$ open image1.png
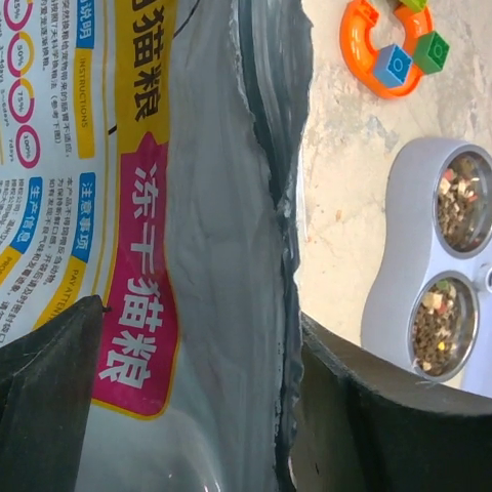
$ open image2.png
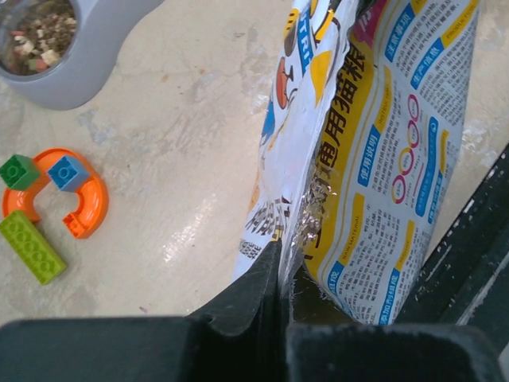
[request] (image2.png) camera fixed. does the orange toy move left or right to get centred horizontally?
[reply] right
